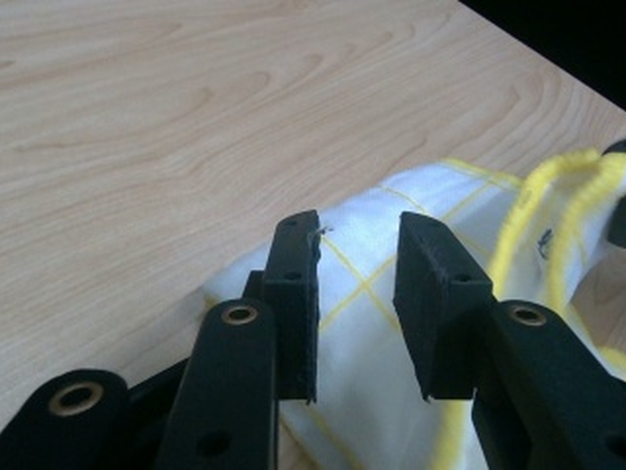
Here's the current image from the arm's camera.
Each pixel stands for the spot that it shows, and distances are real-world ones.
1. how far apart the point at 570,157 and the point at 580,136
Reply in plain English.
Roughly 23.4 cm.
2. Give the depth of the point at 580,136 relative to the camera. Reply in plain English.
Its depth is about 31.9 cm.
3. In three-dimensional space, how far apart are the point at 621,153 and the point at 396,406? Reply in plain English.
Close to 10.2 cm.
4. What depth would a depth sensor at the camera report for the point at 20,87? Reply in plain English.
Its depth is about 20.2 cm.
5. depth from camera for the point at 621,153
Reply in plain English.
It's 12.1 cm away.
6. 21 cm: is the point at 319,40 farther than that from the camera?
Yes
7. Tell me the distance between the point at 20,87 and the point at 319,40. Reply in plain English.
18.8 cm
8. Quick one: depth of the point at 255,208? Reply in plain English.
I'd say 19.4 cm.
